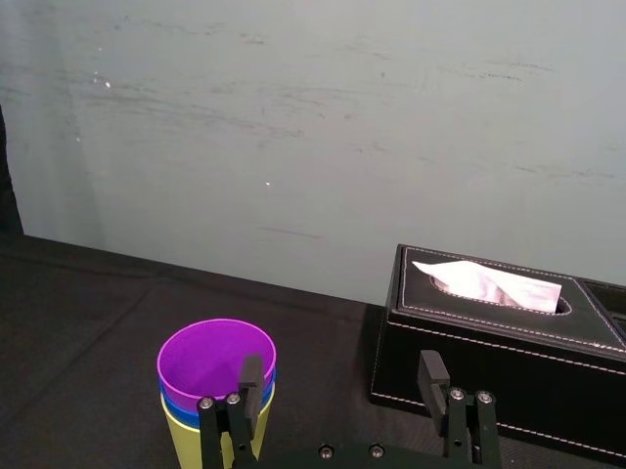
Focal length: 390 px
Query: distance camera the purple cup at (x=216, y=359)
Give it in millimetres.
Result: 248
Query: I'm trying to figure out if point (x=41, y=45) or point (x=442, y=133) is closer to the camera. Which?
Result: point (x=442, y=133)
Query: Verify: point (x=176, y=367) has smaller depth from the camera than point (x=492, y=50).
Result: yes
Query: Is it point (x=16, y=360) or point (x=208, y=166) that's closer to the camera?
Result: point (x=16, y=360)
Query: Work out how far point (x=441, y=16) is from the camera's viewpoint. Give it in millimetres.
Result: 544
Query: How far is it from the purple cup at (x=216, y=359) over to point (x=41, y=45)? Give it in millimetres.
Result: 767
